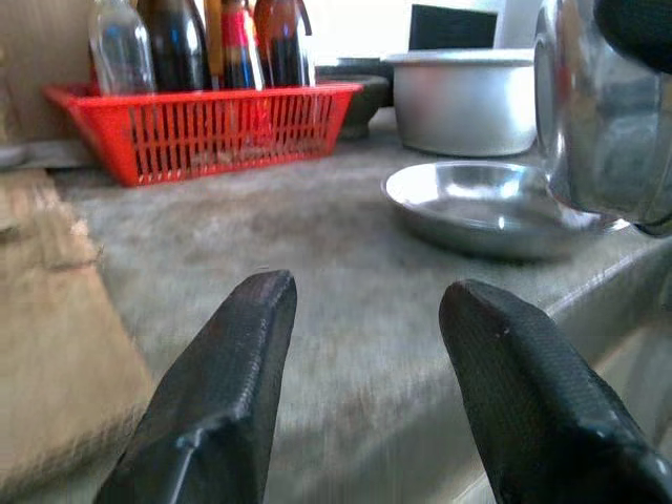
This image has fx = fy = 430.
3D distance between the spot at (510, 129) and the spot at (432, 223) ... 33.4 centimeters.
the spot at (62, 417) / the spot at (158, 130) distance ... 31.8 centimeters.
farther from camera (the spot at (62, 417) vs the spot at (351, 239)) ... The spot at (351, 239).
